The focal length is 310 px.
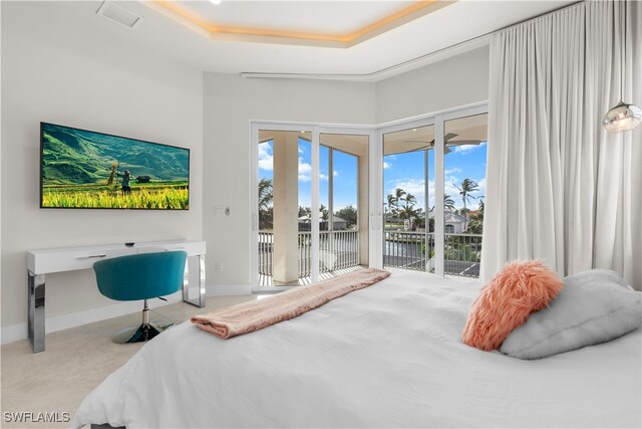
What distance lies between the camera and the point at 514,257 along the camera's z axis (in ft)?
9.45

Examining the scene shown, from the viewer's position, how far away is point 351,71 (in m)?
3.92

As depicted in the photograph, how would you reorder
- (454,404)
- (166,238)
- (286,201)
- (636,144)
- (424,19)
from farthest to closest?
(286,201) > (166,238) > (424,19) > (636,144) > (454,404)

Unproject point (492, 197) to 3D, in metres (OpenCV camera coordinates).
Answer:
(1.67, -0.17, 3.02)

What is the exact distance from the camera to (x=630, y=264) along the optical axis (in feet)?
7.46

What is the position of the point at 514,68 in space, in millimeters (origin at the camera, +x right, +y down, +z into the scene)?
(1821, -1372, 2924)

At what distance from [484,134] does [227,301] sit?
3528mm

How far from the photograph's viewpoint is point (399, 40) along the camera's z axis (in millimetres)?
3199

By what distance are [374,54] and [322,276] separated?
2.88 metres

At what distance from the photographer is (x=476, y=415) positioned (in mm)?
714

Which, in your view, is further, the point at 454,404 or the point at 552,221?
the point at 552,221

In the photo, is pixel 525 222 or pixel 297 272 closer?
pixel 525 222

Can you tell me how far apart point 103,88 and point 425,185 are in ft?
12.2

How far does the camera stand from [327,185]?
4371mm

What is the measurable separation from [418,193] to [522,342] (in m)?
3.16

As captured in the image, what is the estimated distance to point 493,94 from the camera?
10.0 feet

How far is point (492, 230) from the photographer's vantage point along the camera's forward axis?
302 cm

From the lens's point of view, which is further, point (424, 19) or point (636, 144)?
point (424, 19)

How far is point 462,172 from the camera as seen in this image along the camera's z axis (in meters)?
3.64

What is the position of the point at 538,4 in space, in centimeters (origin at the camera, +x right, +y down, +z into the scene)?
(185, -178, 264)

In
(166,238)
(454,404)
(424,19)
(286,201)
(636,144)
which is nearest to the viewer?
(454,404)

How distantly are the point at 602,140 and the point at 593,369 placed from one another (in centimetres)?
231

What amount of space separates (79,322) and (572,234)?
14.6ft
